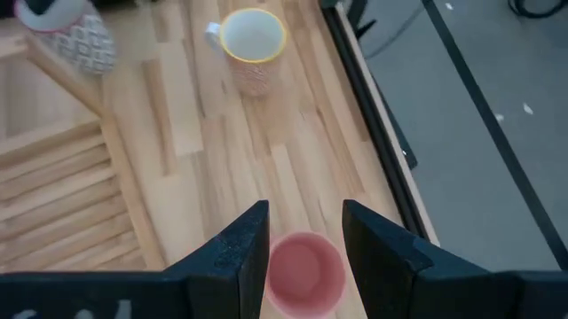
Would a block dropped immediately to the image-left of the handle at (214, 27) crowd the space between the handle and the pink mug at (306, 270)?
no

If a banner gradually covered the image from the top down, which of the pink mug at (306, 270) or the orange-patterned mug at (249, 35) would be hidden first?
the orange-patterned mug

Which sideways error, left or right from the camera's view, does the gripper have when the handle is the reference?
right

